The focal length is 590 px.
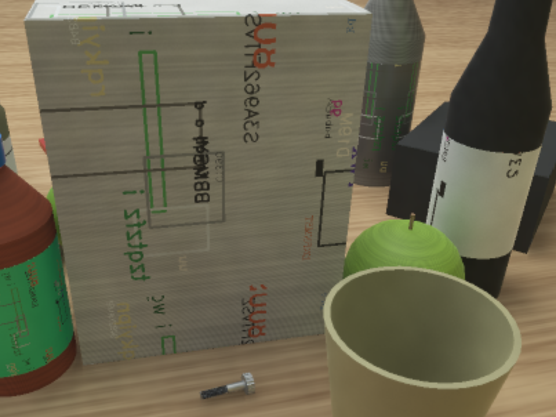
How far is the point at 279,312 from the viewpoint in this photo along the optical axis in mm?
364

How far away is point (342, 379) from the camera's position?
0.25 metres

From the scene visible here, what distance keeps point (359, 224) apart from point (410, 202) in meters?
0.05

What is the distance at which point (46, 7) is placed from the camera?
0.28 meters

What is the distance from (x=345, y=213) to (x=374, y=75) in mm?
231

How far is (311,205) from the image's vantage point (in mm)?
333

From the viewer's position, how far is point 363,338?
0.30 meters

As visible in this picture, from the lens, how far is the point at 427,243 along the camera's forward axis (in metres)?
0.35

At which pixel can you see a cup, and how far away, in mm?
(420, 341), 307 mm

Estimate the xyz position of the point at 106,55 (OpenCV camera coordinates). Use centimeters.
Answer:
(-7.7, -6.9, 26.9)

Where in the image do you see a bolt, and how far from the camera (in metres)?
(233, 387), 0.325 metres

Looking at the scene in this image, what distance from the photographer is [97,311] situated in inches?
13.01

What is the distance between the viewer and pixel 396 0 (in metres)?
0.52

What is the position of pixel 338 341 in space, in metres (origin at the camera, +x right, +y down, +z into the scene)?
(0.025, 0.056, 0.245)

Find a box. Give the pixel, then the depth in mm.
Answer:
(199, 160), 304 mm
